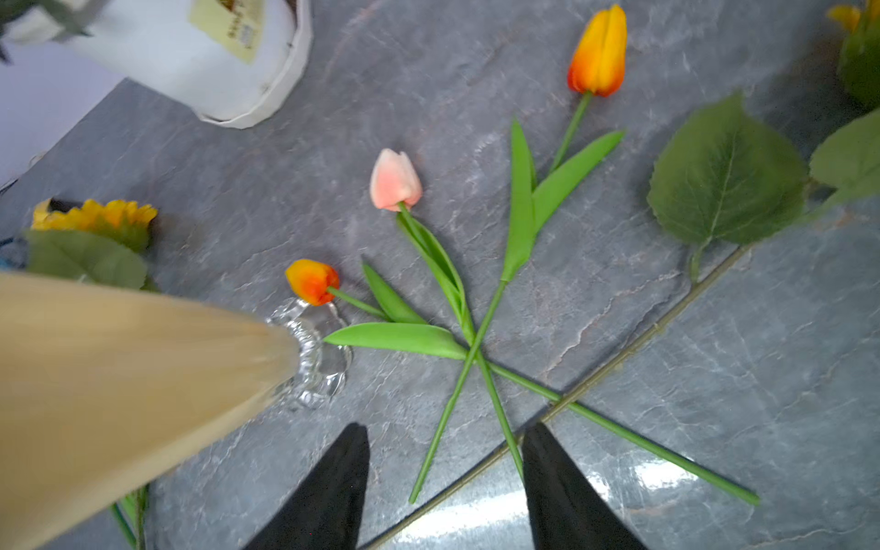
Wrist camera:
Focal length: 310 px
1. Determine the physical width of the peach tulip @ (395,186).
~3.8 centimeters.
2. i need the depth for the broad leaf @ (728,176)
~17.2 centimeters.
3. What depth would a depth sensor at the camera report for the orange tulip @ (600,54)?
~18.4 centimeters.
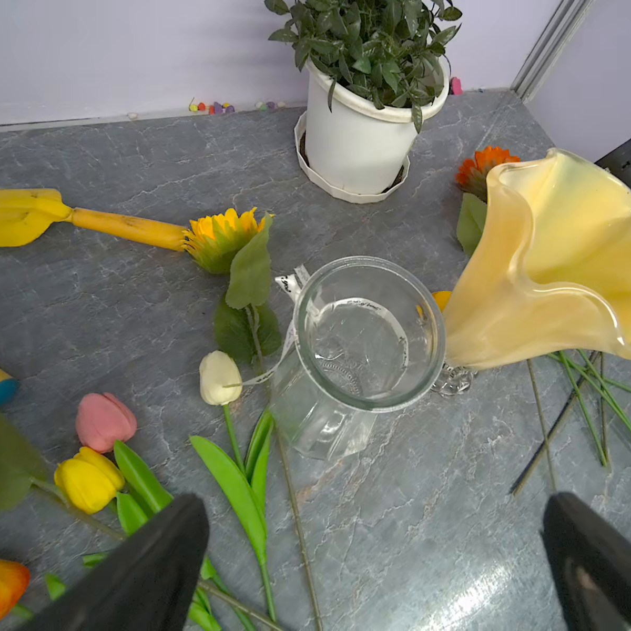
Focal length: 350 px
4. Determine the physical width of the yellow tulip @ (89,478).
~4.1 centimeters.
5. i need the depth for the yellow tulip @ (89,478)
~26.0 centimeters.
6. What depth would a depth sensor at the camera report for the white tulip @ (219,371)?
~31.3 centimeters.
